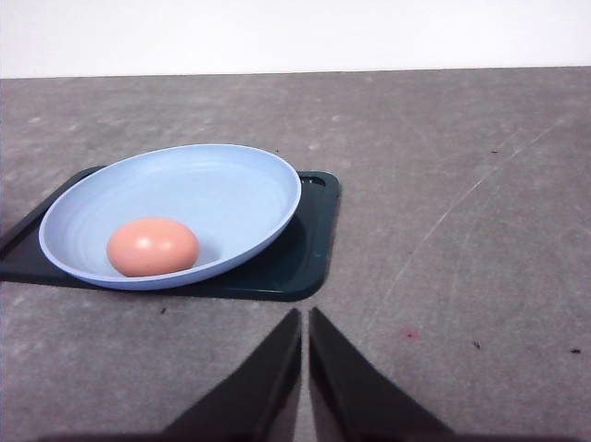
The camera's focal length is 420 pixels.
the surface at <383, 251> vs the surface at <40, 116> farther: the surface at <40, 116>
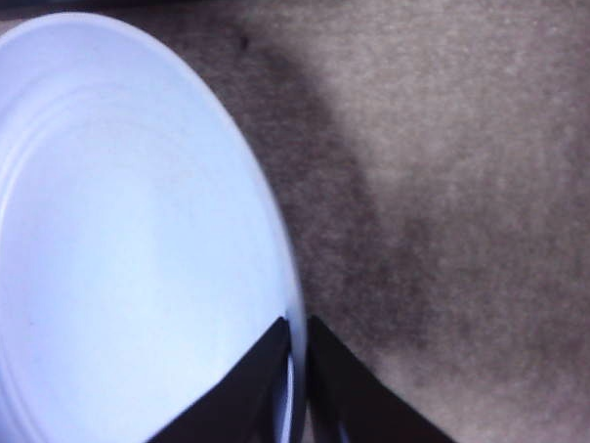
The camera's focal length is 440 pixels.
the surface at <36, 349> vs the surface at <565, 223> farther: the surface at <36, 349>
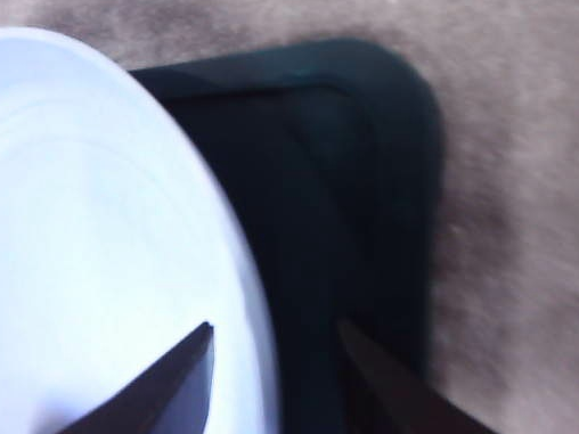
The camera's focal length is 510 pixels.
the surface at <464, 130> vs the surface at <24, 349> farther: the surface at <24, 349>
